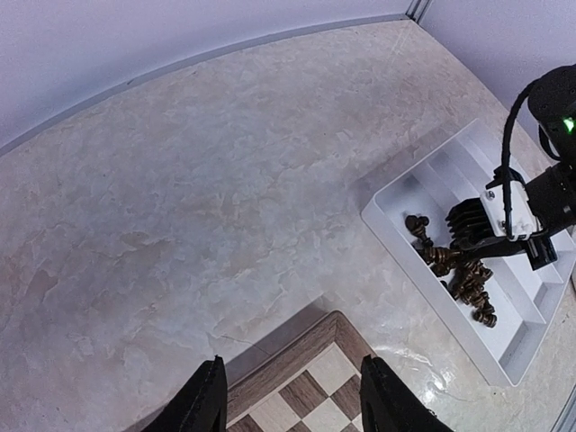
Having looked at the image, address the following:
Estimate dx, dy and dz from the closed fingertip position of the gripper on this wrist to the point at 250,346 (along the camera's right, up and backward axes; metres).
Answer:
(-0.035, -0.062, -0.165)

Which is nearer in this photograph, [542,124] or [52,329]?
[542,124]

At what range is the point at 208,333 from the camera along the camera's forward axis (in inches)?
10.16

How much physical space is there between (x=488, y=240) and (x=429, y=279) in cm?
8.8

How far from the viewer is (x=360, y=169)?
0.361 metres

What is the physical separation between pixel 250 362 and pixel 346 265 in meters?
0.129

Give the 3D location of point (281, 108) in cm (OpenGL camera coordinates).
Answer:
(-1.0, 13.4, -37.9)

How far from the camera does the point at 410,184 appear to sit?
0.363 metres

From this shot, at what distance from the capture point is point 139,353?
0.783ft

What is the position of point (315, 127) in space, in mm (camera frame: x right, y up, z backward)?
(32, 108, -376)

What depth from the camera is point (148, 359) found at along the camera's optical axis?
0.781 feet

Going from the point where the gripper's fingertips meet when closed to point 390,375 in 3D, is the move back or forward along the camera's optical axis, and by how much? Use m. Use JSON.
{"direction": "back", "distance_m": 0.017}

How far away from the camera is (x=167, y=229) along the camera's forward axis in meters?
0.291

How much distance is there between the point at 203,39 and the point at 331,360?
0.449m

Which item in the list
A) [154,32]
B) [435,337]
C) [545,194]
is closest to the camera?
[545,194]

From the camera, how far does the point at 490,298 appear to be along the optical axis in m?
0.320

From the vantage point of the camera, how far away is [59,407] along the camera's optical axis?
198mm

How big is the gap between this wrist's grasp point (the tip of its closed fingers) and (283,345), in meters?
0.182

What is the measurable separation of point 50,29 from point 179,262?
0.309 m

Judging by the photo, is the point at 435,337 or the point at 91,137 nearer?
the point at 435,337

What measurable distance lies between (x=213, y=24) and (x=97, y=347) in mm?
435

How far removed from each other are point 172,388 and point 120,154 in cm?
24.7

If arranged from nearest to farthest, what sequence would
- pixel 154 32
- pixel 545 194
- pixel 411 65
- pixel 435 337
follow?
pixel 545 194 → pixel 435 337 → pixel 154 32 → pixel 411 65

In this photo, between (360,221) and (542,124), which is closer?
(542,124)

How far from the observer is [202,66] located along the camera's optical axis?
391 millimetres

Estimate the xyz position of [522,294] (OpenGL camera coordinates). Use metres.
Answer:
(0.279, -0.093, -0.301)

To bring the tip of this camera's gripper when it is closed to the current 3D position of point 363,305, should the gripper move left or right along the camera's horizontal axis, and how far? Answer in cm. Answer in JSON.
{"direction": "right", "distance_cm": 7.0}
